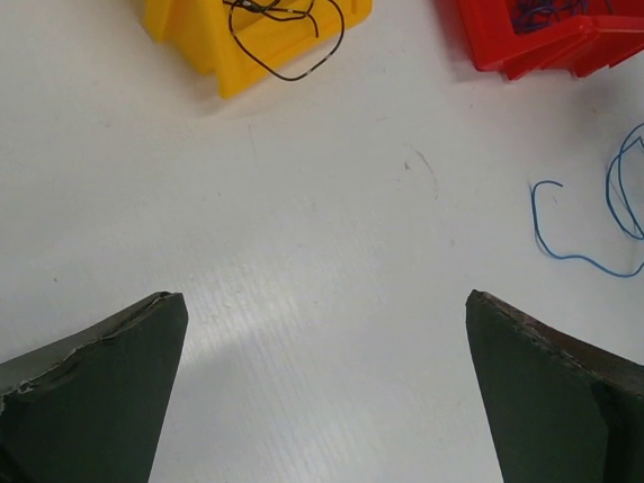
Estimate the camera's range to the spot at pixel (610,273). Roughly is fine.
~38 cm

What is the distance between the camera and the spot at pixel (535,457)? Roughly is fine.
~10 cm

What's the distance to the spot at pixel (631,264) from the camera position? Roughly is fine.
~40 cm

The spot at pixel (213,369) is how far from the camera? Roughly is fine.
~24 cm

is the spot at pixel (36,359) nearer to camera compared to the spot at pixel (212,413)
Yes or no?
Yes

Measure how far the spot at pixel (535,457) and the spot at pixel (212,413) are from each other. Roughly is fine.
~17 cm

